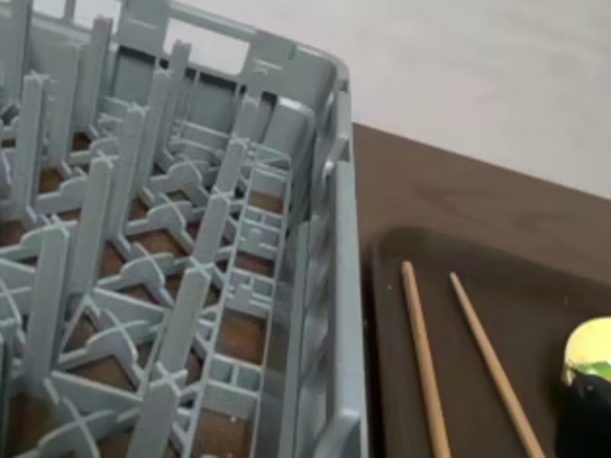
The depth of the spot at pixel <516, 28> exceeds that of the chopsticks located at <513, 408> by 9 inches.
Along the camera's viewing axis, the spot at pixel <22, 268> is 12 inches out.
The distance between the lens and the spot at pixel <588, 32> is 23 inches.
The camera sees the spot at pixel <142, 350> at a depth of 12 inches.
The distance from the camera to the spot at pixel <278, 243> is 16 inches.
